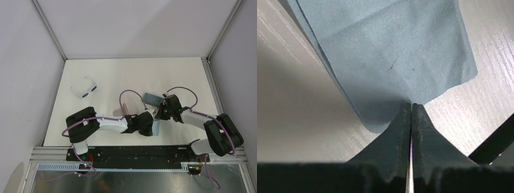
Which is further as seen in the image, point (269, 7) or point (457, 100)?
point (457, 100)

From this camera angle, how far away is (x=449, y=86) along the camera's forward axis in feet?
0.526

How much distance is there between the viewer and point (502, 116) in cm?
18.7

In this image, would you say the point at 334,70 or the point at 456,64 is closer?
the point at 334,70

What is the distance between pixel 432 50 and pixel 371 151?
7.3 centimetres

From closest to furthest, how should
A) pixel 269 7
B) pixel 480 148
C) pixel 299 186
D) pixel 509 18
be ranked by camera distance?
pixel 299 186, pixel 269 7, pixel 509 18, pixel 480 148

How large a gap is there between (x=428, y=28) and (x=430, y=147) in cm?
6.9

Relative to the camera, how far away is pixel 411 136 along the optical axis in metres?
0.110

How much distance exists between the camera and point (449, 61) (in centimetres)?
15.4

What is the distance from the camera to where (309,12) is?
0.119 meters

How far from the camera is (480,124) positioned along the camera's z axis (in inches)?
7.12

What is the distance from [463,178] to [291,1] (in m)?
0.103

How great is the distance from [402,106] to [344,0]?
0.176 ft

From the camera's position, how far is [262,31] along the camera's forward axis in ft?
0.380

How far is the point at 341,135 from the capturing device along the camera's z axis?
5.74 inches

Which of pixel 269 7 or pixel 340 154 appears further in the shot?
pixel 340 154

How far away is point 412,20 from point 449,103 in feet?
0.173

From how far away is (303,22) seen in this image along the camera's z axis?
0.393 feet

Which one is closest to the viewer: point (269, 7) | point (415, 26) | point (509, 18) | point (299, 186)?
point (299, 186)

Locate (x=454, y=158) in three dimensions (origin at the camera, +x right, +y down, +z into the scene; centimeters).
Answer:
(1.9, 1.7, 8.3)

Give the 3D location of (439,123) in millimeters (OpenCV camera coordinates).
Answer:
(30, 15, 168)

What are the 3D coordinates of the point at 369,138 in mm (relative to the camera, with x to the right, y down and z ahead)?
(-7, 20, 153)

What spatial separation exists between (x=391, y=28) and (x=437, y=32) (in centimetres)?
2.5
